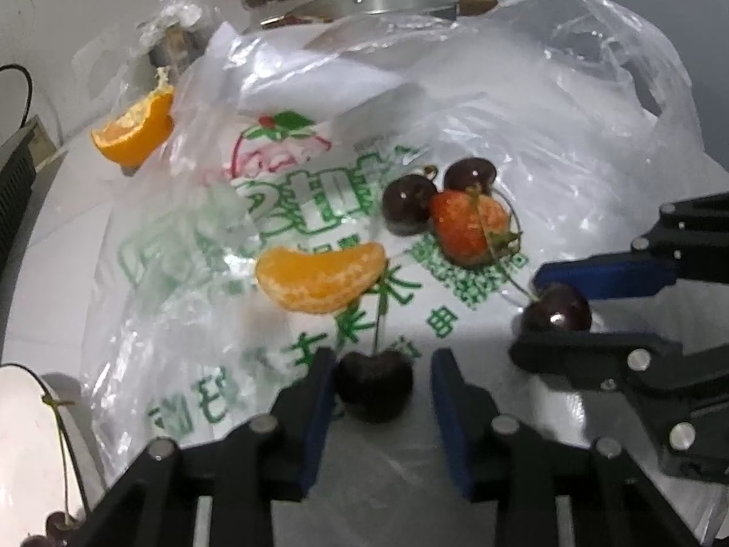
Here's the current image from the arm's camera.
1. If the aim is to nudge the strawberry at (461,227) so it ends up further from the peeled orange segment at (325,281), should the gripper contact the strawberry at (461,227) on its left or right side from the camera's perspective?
Left
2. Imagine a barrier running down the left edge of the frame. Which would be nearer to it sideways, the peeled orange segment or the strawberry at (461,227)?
The peeled orange segment
